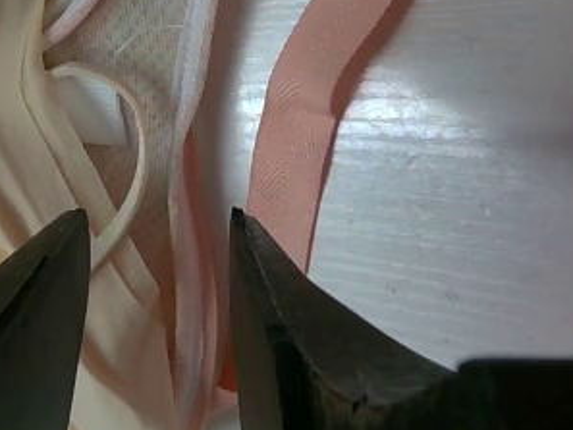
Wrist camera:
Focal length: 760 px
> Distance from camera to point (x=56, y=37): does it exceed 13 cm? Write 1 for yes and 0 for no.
1
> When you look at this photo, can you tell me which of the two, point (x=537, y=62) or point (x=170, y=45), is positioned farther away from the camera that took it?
point (x=170, y=45)
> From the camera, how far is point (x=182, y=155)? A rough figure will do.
21 cm
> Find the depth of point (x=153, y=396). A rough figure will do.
22 cm
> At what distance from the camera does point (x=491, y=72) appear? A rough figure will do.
17 cm
